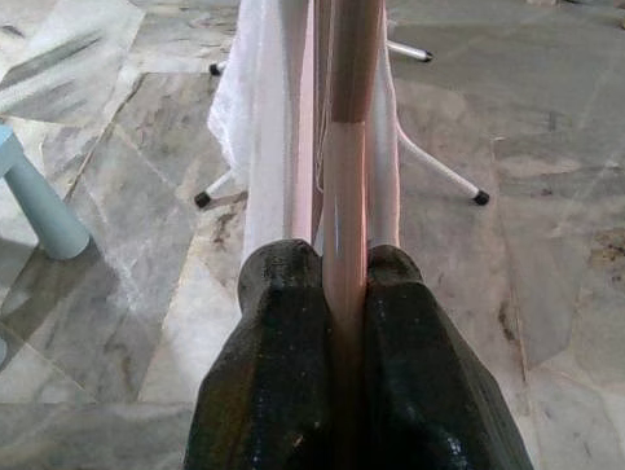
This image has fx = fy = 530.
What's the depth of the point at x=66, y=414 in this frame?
Around 0.853 m
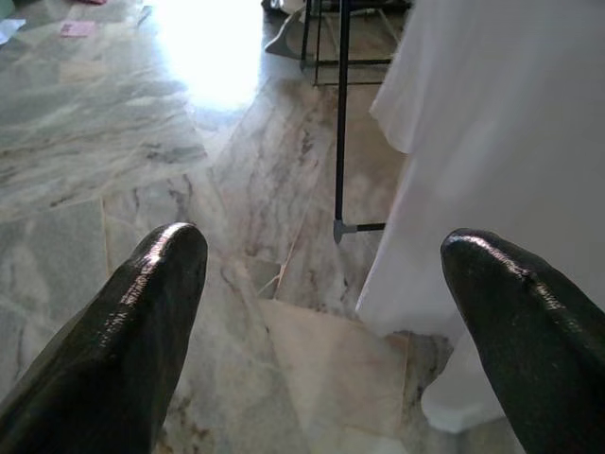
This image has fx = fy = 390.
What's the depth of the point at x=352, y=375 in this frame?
Around 0.798 m
